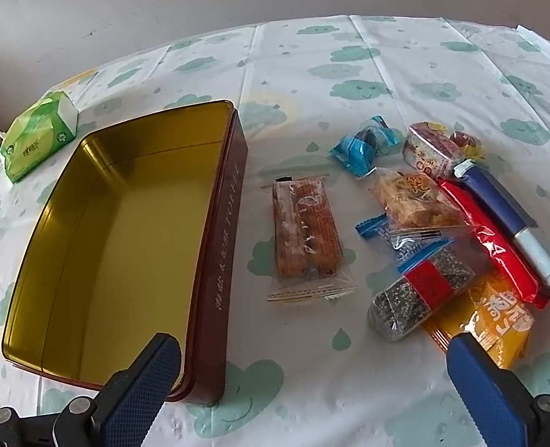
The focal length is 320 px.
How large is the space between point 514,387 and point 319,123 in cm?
28.4

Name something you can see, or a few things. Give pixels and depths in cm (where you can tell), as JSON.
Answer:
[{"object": "red bar", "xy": [494, 243], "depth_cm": 16.1}, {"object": "sesame bar", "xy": [415, 296], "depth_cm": 15.4}, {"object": "blue candy", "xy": [361, 146], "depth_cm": 24.7}, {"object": "green tissue pack", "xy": [36, 134]}, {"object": "open maroon toffee tin", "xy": [222, 264], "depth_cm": 20.7}, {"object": "orange packet", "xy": [499, 322], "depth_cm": 13.9}]

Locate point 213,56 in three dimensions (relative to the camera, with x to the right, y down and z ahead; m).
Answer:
(-0.103, -0.262, 0.454)

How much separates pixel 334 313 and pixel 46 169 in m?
0.434

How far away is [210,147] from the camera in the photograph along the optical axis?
0.307 meters

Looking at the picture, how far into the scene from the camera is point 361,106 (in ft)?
1.022

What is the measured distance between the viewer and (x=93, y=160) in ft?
0.998

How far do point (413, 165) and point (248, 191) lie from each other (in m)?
0.139

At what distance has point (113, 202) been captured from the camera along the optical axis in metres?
0.296

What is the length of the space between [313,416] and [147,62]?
1.952ft

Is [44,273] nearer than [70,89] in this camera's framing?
Yes

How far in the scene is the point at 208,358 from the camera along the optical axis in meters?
0.162

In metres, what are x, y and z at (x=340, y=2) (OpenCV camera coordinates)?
(0.210, -0.816, 0.962)

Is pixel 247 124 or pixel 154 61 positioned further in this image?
pixel 154 61

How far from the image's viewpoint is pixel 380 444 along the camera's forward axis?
0.466ft

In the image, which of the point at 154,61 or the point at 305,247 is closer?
the point at 305,247

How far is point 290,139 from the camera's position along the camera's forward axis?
0.976 feet

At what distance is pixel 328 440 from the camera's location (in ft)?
0.491
